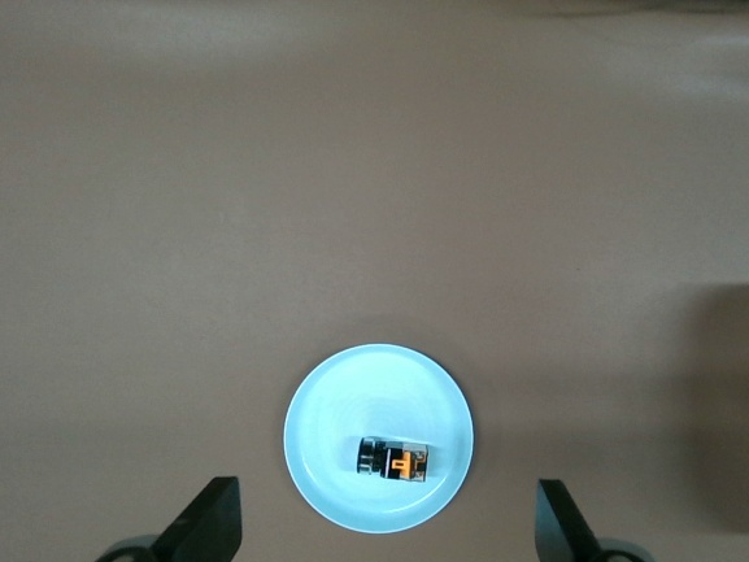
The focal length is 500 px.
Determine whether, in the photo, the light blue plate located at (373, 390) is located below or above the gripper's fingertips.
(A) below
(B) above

B

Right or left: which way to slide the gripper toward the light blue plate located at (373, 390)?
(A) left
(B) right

A

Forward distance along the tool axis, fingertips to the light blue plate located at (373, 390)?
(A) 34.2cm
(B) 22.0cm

A

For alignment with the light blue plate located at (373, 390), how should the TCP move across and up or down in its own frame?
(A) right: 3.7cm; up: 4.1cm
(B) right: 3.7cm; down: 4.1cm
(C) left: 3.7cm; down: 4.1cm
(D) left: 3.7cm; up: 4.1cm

C

